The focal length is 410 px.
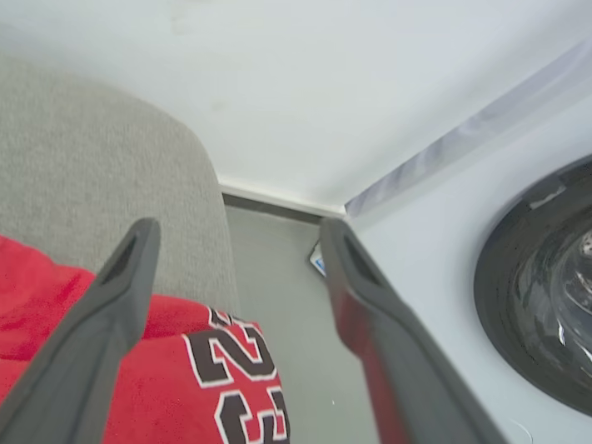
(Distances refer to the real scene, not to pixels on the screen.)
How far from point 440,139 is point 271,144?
258 mm

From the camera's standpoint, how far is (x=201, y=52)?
477 mm

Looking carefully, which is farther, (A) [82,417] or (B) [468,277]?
(B) [468,277]

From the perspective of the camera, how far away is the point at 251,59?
502 mm

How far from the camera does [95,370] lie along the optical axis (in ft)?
0.21

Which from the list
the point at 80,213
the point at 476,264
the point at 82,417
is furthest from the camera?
the point at 476,264

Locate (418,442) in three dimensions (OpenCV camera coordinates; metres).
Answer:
(0.018, 0.033, 0.065)

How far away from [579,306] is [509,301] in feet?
0.28

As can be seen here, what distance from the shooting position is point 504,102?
1.916 ft

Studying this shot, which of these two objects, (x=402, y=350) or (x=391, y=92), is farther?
(x=391, y=92)

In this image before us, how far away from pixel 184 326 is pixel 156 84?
0.37m

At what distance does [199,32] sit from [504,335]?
61.2cm

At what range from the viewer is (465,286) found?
691 mm

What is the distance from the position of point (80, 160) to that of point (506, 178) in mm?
514

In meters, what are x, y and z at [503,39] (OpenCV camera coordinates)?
(0.263, -0.234, 0.550)

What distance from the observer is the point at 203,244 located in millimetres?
307

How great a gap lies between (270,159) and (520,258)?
0.38 meters

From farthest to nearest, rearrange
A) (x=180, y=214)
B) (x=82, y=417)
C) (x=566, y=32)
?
1. (x=566, y=32)
2. (x=180, y=214)
3. (x=82, y=417)

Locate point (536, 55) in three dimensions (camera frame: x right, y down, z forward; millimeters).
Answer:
(308, -215, 558)

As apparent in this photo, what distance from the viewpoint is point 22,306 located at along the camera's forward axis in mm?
175

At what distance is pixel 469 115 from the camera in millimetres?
624

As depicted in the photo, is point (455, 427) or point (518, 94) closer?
point (455, 427)

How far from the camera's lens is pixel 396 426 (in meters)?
0.07
